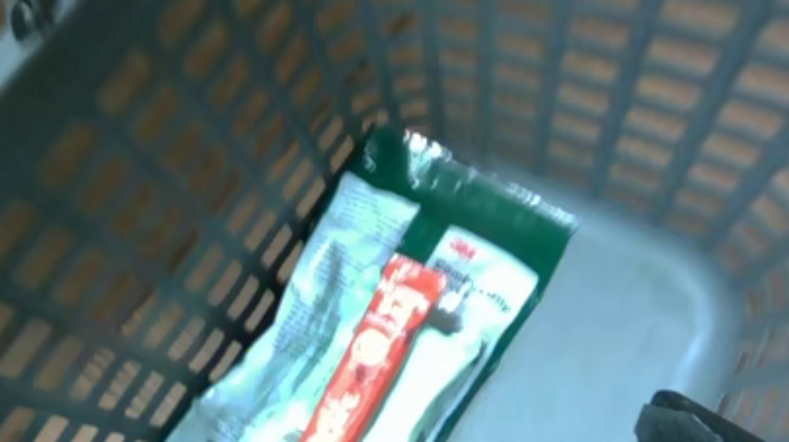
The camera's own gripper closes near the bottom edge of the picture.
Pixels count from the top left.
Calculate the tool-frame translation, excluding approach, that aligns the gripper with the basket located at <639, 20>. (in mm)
127 right, then 29 up
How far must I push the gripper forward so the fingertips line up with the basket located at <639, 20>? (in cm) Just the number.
18.3
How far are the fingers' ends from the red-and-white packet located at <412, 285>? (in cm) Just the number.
24.0
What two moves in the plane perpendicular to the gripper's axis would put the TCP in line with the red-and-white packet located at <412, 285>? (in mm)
50 right, then 110 down
